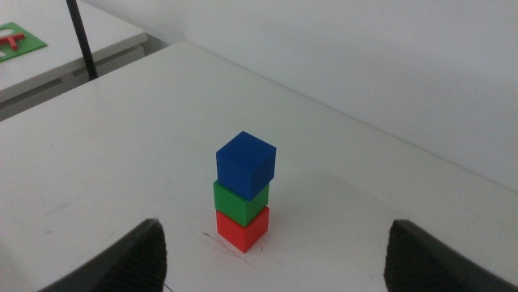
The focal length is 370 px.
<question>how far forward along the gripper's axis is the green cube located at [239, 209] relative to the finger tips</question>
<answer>about 288mm</answer>
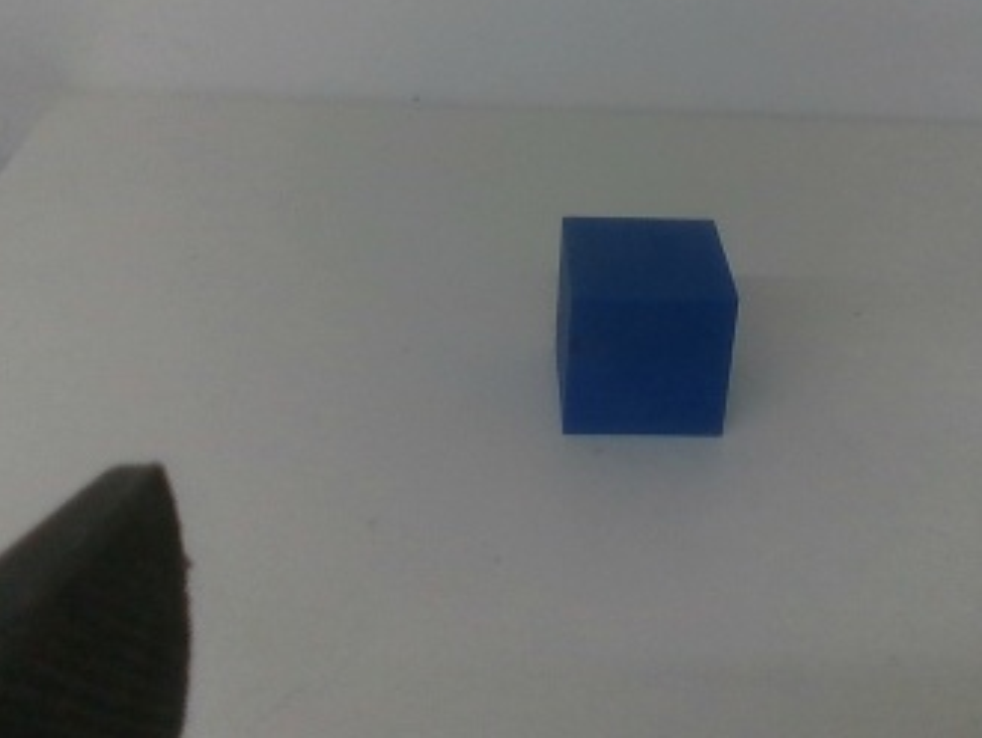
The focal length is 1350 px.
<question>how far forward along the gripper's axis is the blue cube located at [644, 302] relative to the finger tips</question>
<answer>about 250mm</answer>
